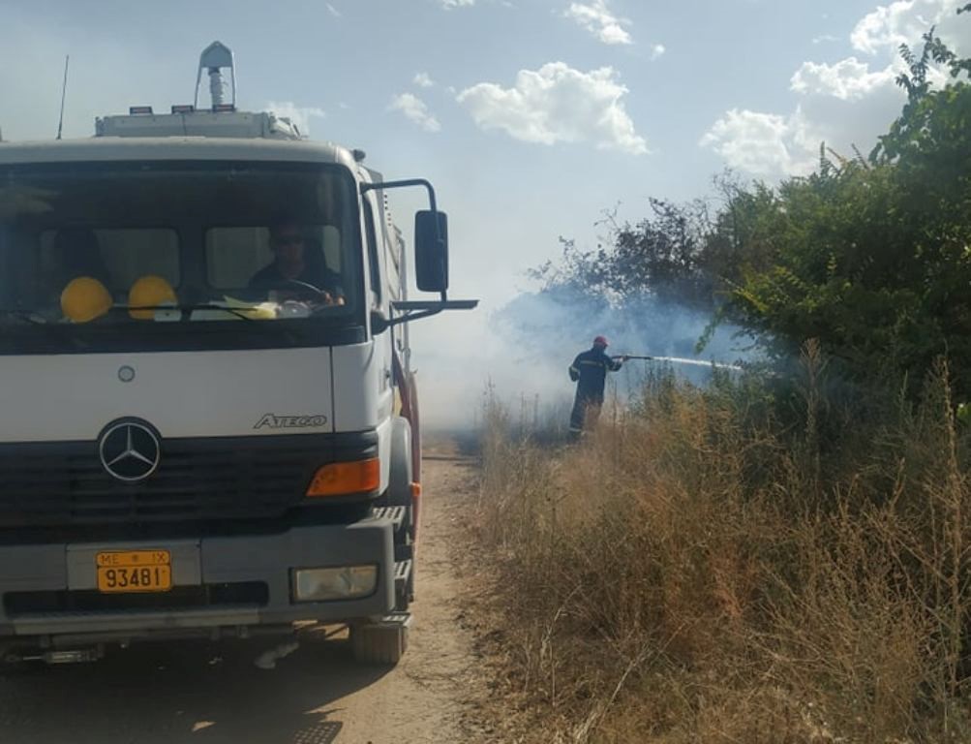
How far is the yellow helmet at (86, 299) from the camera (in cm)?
422.7
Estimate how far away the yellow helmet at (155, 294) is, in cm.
429.3
